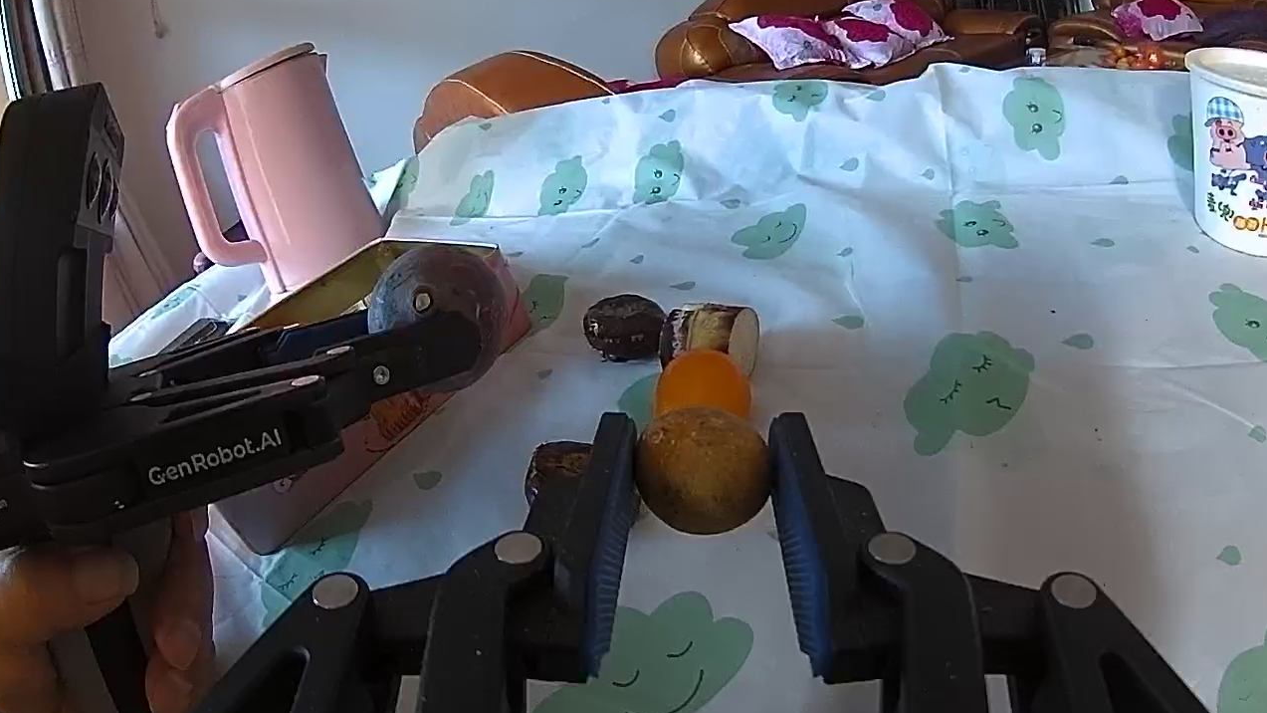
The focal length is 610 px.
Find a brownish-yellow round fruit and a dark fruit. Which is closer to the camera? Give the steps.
Brownish-yellow round fruit: pixel (703, 470), depth ≈ 10.9 cm
Dark fruit: pixel (620, 327), depth ≈ 27.1 cm
Comparison: 10.9 < 27.1
Closer: brownish-yellow round fruit
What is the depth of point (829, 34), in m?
2.591
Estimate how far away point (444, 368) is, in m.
0.174
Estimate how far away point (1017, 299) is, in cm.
25.1
